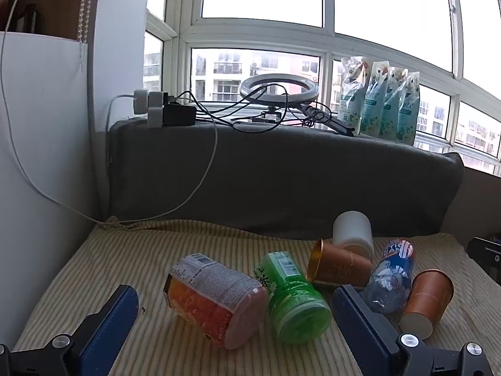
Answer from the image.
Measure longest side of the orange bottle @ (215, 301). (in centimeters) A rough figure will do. 12 centimeters
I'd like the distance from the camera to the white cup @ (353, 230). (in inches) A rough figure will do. 15 inches
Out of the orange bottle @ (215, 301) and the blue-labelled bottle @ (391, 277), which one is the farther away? the blue-labelled bottle
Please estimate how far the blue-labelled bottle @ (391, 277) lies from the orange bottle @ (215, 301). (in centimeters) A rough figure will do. 23 centimeters
